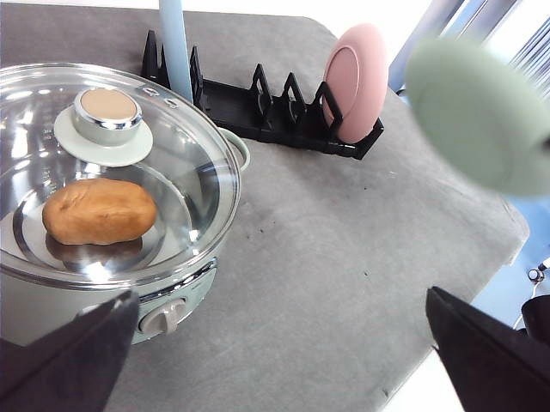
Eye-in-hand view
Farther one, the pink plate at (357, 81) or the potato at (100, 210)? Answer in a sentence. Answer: Out of the pink plate at (357, 81) and the potato at (100, 210), the one further from the camera is the pink plate.
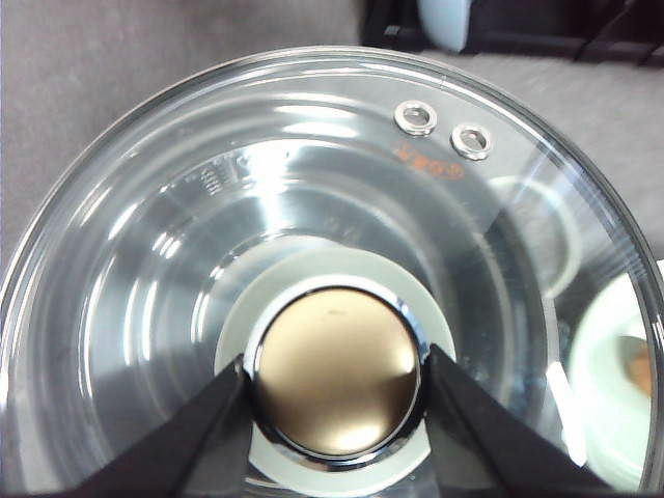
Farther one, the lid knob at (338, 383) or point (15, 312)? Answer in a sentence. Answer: Out of the lid knob at (338, 383) and point (15, 312), the one further from the camera is point (15, 312).
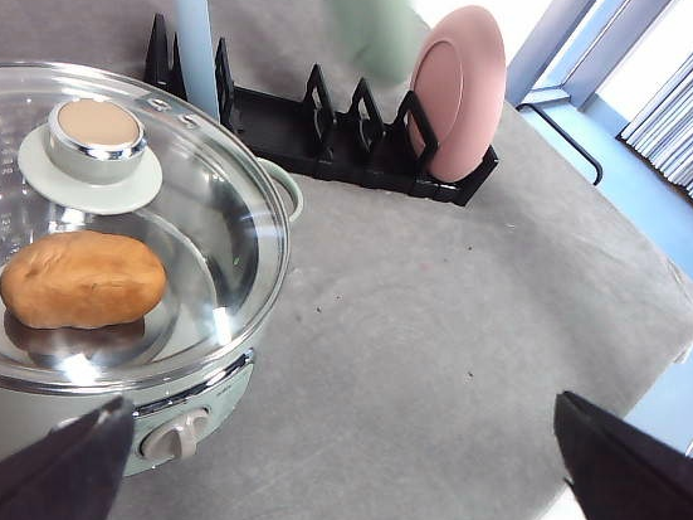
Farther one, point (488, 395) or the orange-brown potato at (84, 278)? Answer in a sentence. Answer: Out of point (488, 395) and the orange-brown potato at (84, 278), the one further from the camera is point (488, 395).
